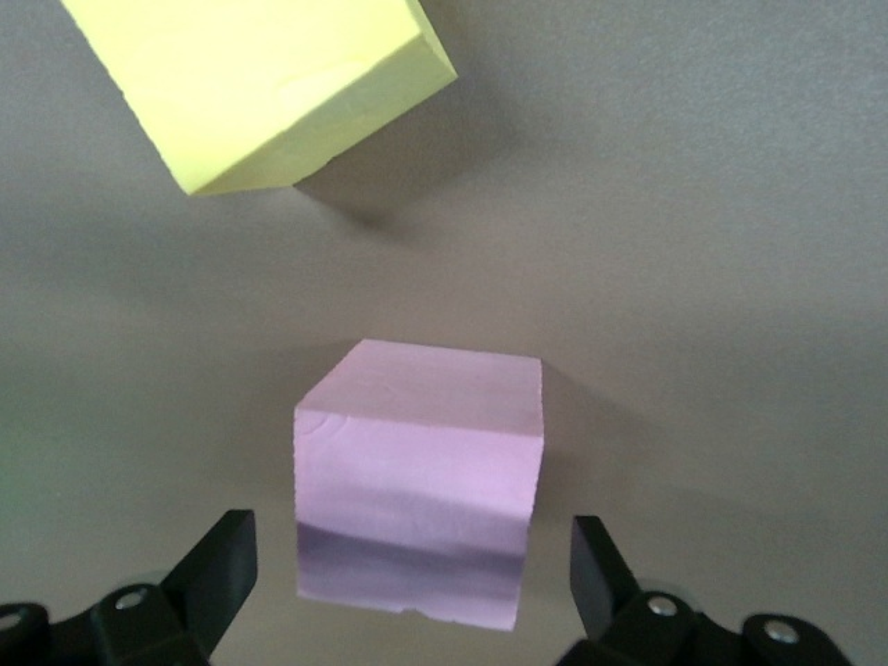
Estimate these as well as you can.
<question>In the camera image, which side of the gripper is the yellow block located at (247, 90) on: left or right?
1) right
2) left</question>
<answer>2</answer>
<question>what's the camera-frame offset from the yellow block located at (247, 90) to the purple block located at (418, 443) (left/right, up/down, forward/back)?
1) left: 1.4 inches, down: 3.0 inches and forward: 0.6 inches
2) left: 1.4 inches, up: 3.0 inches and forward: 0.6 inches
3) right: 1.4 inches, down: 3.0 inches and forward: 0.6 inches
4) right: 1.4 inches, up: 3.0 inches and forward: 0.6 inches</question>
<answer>3</answer>
